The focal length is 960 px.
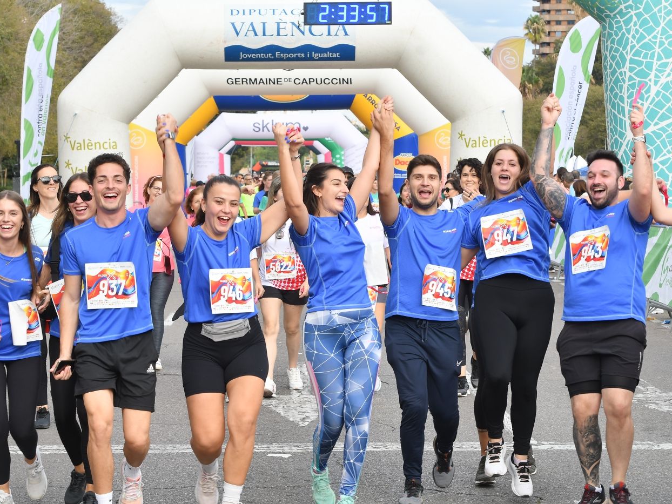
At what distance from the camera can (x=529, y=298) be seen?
17.0ft

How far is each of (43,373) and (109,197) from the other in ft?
4.14

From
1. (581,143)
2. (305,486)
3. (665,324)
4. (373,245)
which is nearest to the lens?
(305,486)

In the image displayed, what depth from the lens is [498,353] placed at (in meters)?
5.15

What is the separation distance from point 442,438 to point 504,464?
46cm

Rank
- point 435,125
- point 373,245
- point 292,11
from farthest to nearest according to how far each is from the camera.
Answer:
point 435,125 → point 292,11 → point 373,245

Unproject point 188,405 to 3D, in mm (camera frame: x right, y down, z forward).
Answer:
(-730, 760, 4759)

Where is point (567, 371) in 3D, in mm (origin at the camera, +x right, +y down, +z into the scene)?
(1184, 613, 4940)

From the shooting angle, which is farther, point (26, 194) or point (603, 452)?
point (26, 194)

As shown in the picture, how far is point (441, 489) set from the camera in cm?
540

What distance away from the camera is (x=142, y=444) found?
455 cm

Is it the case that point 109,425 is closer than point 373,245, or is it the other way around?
point 109,425

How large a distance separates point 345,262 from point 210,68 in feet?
37.3

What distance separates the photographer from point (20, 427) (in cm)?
493

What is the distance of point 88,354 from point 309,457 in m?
1.99

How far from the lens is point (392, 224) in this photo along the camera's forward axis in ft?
17.1

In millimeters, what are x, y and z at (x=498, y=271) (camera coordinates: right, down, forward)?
(881, 105, 5236)

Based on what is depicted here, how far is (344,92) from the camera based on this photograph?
64.5 feet

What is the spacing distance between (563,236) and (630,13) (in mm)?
4509

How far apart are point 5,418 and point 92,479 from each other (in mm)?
602

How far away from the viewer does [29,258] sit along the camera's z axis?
5.21 metres

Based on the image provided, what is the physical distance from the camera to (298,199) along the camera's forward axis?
15.9 feet

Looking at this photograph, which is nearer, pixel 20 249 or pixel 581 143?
pixel 20 249
